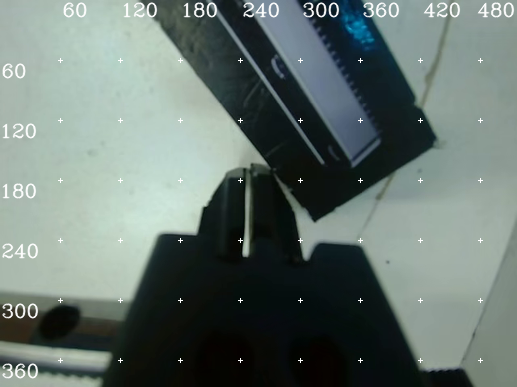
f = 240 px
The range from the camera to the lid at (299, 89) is 0.090 meters.
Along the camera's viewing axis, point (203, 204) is 0.121 meters out.
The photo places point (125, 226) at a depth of 0.126 meters.
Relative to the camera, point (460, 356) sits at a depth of 0.160 meters.
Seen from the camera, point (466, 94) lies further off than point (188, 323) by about 0.060 meters.
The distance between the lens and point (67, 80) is 0.101 meters.
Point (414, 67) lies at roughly 0.097 meters from the camera.
